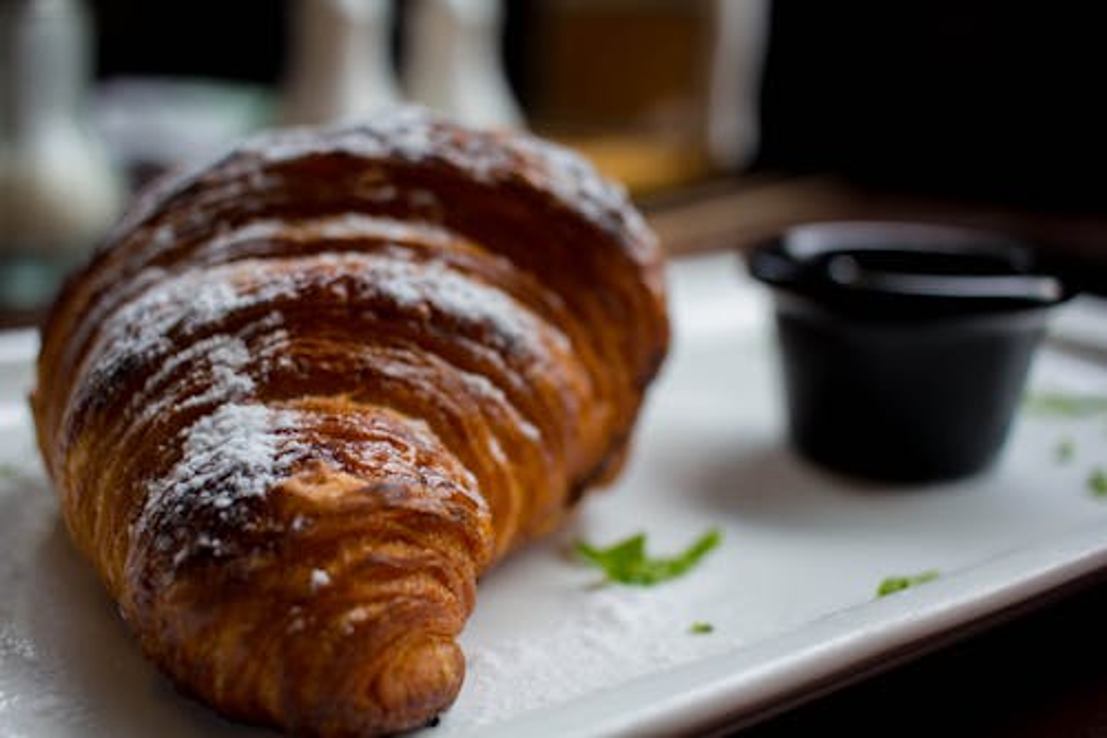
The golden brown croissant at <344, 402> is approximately 8.2 cm in width.
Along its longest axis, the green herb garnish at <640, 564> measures 2.4 cm.
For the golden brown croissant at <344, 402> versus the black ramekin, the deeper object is the black ramekin.
